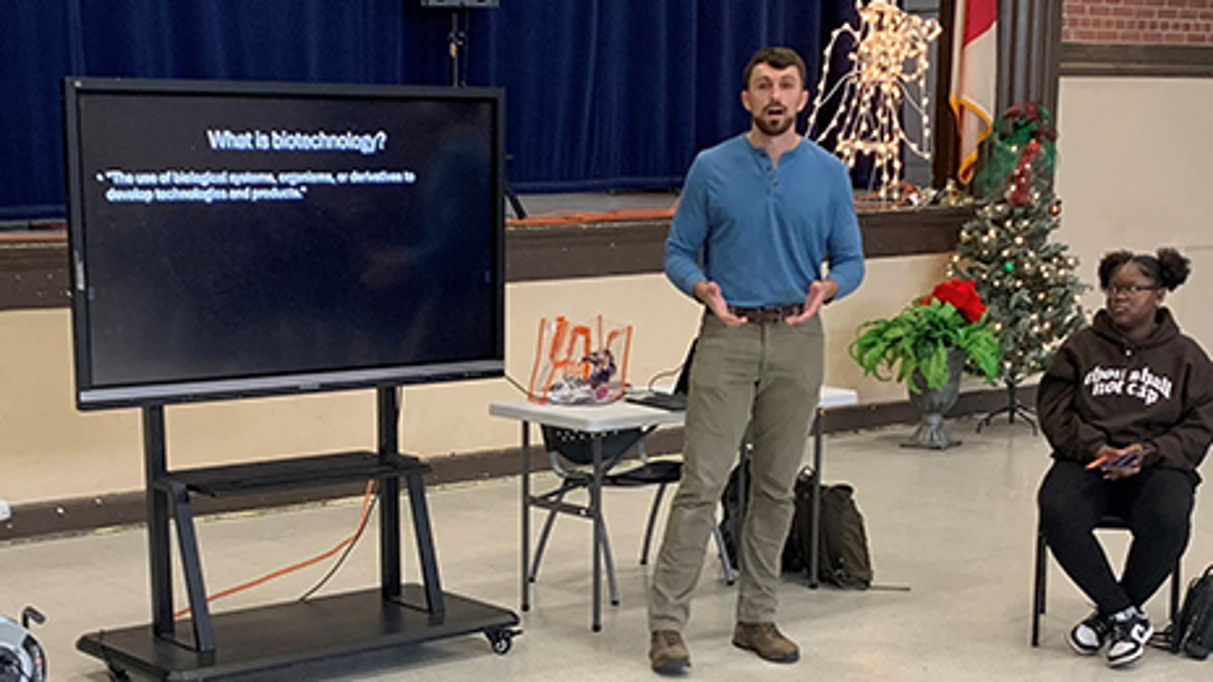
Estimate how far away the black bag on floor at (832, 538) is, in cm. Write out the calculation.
Opposite edges: (830, 483), (830, 588)
Real size ≈ 31.0 cm
Size in the image = 588 - 483 = 105 px
Focal length ≈ 1960 px
Distance from the camera = focal length * real size / size in the image = 1960 * 31.0 / 105 = 578.7 cm
